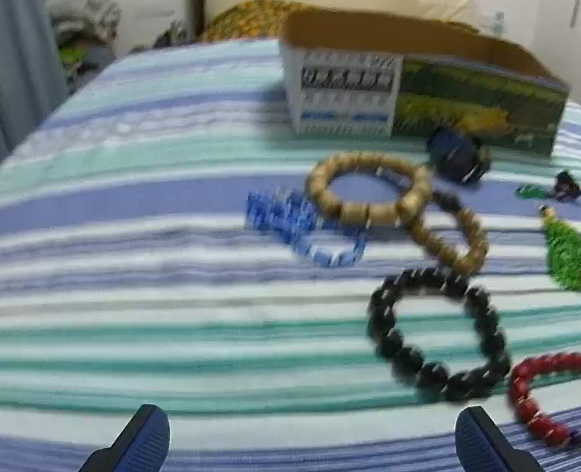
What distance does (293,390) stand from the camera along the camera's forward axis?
149 mm

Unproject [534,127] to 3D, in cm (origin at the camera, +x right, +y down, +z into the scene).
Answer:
(23.6, -11.8, 32.0)

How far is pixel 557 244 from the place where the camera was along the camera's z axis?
220 mm

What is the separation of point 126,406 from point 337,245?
140 mm

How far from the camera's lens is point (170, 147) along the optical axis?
0.324 meters

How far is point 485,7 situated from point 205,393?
2.953 metres

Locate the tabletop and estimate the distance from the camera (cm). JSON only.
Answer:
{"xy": [63, 327], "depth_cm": 17.3}

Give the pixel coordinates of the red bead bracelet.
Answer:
(568,400)

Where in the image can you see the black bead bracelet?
(439,327)

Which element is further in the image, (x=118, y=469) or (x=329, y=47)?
(x=329, y=47)

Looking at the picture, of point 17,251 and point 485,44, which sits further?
point 485,44

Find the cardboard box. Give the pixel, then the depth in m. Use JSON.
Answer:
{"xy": [414, 82], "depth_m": 0.300}

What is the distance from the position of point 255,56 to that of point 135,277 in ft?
1.632

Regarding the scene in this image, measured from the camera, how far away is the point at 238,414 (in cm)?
14.0

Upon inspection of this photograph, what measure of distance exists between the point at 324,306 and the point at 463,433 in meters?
0.099

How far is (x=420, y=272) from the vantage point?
195 mm

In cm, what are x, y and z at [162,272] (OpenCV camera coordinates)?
(-7.0, 1.8, 20.3)

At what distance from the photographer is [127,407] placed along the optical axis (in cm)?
14.0

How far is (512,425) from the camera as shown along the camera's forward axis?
0.427ft

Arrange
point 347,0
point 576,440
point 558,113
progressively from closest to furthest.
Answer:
point 576,440
point 558,113
point 347,0

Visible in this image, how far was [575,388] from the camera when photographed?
0.463 feet
